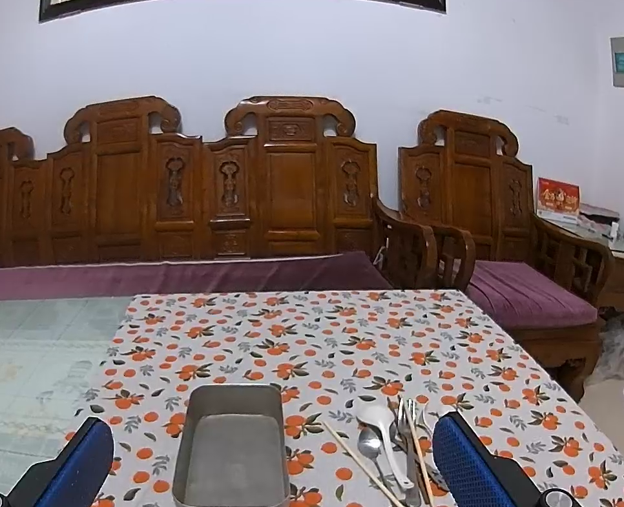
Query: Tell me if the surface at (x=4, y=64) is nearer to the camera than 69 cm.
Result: No.
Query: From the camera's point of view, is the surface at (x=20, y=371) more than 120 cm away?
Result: No.
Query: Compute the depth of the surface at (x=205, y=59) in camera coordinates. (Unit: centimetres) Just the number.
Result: 146.8
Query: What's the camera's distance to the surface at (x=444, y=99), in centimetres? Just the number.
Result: 163.3
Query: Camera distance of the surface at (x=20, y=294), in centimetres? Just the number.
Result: 113.1
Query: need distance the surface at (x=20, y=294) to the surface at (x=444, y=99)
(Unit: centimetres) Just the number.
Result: 189.2
